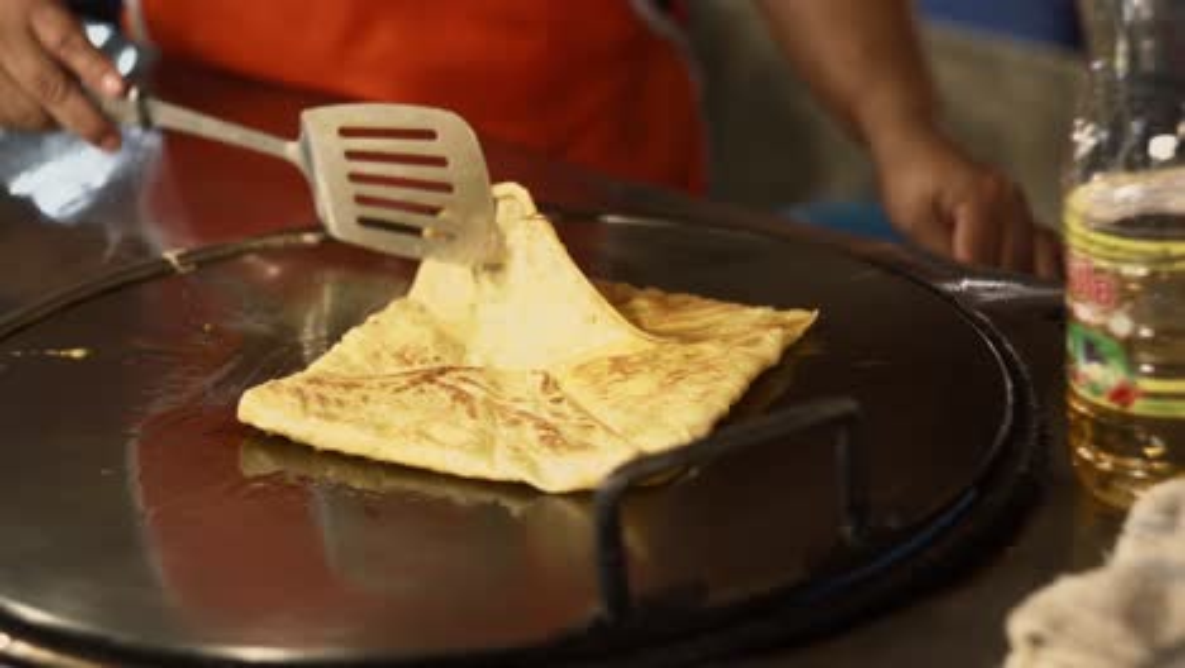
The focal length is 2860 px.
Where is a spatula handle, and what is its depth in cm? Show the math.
Pixel: (196, 125)
Endpoints: (100, 99), (297, 153)
Span in pixels = sqrt((297 - 100)^2 + (153 - 99)^2) = 204 px
Actual span: about 10.6 cm
Depth = focal length * actual span / span in pixels = 2860 * 10.6 / 204 = 148.6 cm
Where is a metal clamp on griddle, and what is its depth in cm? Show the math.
Pixel: (717, 449)
Endpoints: (598, 537), (859, 416)
Span in pixels = sqrt((859 - 598)^2 + (537 - 416)^2) = 288 px
Actual span: about 10.7 cm
Depth = focal length * actual span / span in pixels = 2860 * 10.7 / 288 = 106.3 cm
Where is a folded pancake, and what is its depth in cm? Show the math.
Pixel: (527, 368)
Endpoints: (239, 403), (806, 327)
Span in pixels = sqrt((806 - 239)^2 + (403 - 327)^2) = 572 px
Actual span: about 24.5 cm
Depth = focal length * actual span / span in pixels = 2860 * 24.5 / 572 = 122.5 cm
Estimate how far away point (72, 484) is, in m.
1.18
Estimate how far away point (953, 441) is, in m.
1.16
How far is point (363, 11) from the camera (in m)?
1.70
